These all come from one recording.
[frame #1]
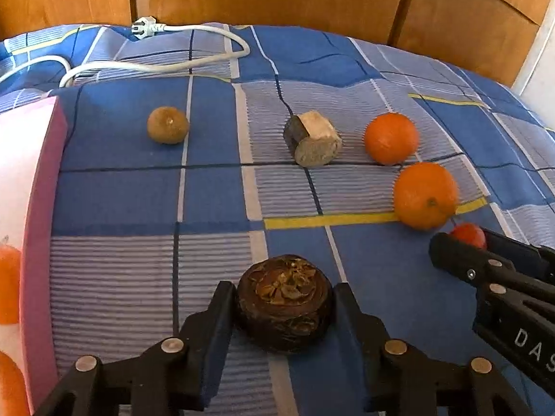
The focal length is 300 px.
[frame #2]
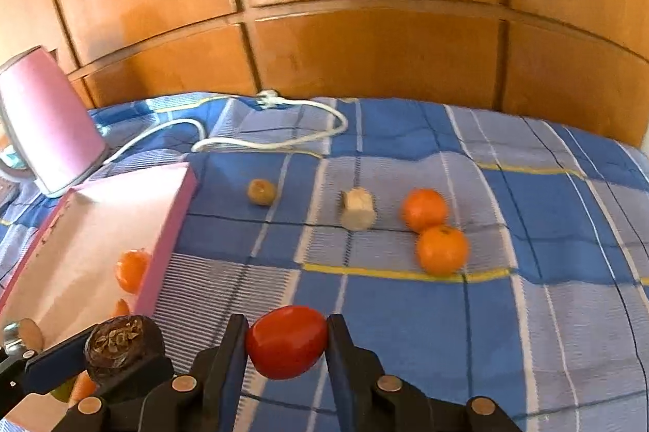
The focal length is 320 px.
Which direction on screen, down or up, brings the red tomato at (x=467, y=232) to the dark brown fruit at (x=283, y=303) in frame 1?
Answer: Down
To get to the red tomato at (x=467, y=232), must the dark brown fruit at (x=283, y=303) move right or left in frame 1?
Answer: Right
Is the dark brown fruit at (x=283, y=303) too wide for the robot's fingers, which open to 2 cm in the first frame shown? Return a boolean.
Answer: True
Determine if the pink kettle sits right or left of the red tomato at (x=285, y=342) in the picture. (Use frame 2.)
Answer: Left
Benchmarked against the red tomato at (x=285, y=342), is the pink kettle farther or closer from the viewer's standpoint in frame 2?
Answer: Farther
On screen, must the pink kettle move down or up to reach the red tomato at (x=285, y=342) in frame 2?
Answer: Down
